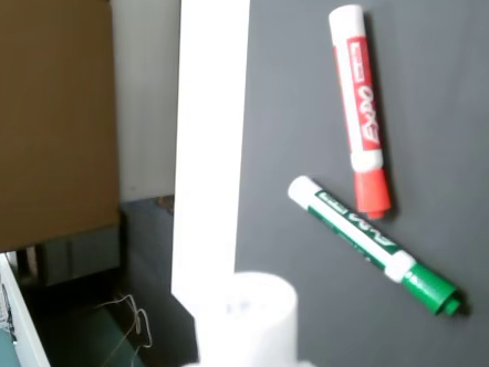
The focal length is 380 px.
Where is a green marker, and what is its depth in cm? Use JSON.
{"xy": [380, 251], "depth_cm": 22.4}
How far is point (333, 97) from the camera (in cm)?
25.9
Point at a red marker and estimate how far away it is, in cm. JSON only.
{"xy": [347, 31], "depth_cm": 22.5}
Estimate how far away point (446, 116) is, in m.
0.203
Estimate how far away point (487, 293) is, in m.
0.198
